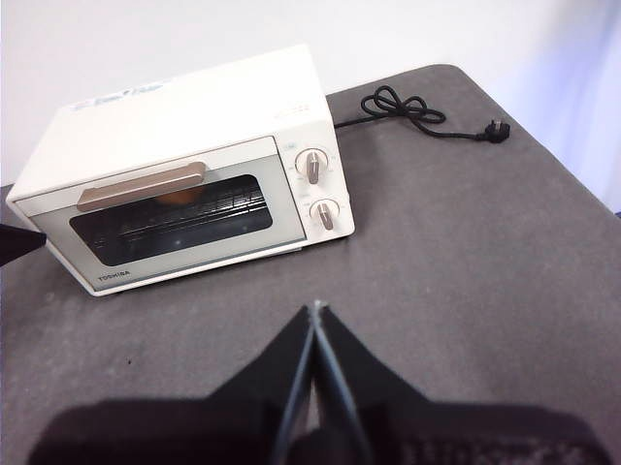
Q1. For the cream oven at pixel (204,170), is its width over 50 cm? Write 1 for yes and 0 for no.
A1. 0

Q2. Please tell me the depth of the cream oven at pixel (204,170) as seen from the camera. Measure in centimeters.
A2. 47.0

